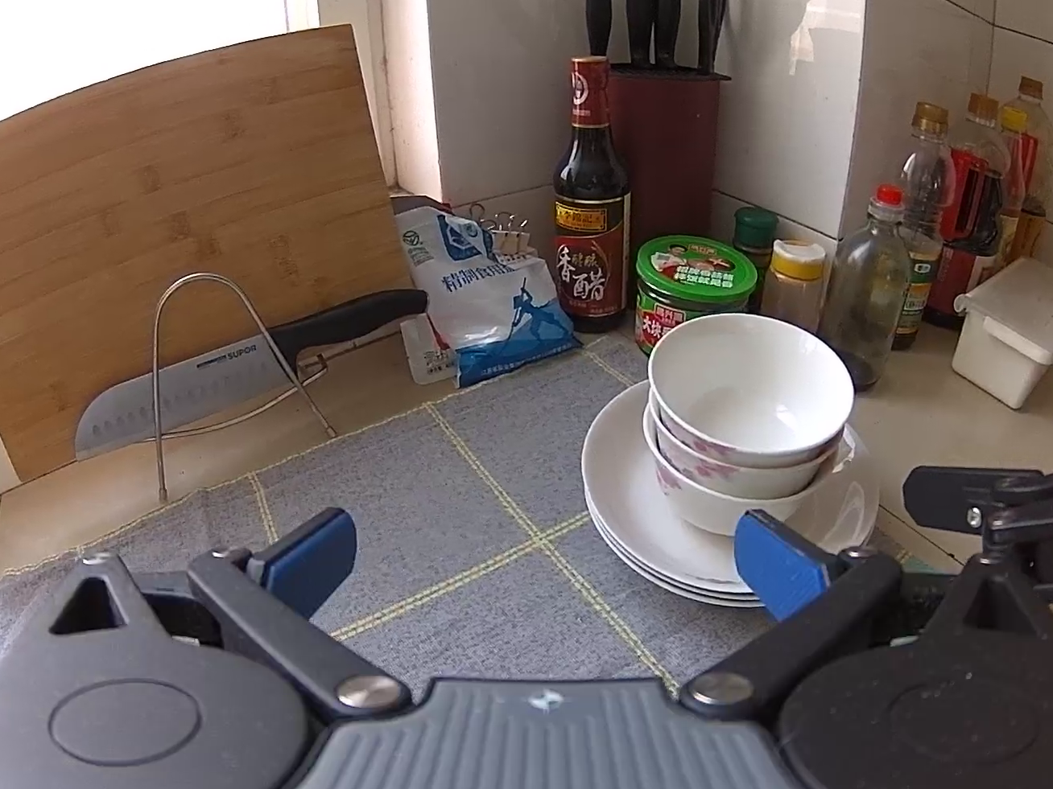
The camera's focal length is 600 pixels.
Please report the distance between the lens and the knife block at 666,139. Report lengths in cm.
49.8cm.
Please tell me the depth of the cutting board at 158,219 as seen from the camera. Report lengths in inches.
13.7in.
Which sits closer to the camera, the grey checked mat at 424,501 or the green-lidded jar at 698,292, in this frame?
The grey checked mat.
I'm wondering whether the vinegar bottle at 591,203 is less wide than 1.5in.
Nope.
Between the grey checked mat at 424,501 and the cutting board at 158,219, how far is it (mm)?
272mm.
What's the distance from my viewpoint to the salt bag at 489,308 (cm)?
48.3cm.
